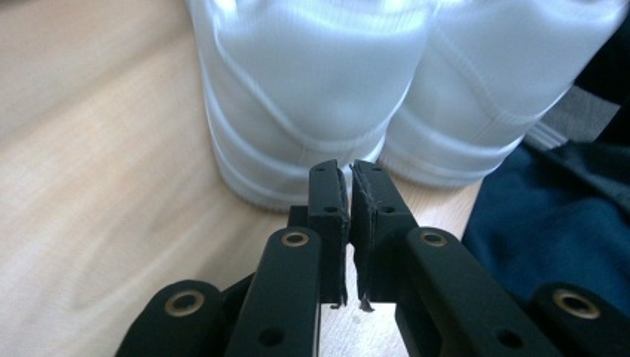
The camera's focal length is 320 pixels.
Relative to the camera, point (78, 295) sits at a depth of 12.5 cm.
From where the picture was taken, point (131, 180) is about 15.1 cm away.
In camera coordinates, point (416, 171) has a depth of 17.8 cm.
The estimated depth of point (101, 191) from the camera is 14.6 cm.
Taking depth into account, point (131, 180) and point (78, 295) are 5.2 cm apart.
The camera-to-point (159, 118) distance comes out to 17.0 cm.
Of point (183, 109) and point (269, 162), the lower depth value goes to point (269, 162).
